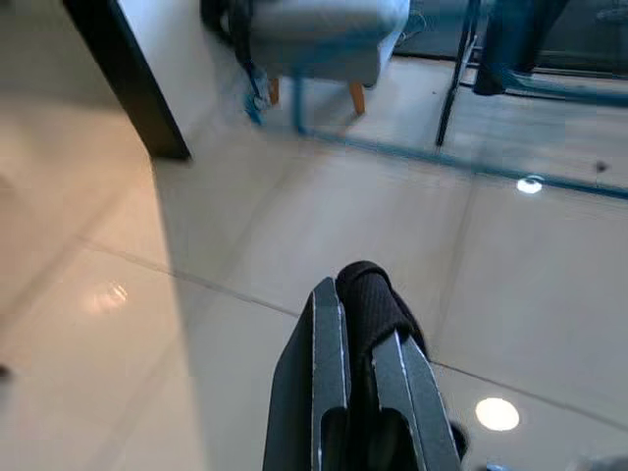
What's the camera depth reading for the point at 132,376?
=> 819 millimeters.
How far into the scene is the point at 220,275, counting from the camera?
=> 921 millimeters.
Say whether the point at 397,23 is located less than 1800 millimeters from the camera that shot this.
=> Yes.
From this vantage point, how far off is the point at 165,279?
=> 921 millimeters.
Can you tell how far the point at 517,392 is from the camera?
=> 760 millimeters.
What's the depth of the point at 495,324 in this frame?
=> 825 millimeters.
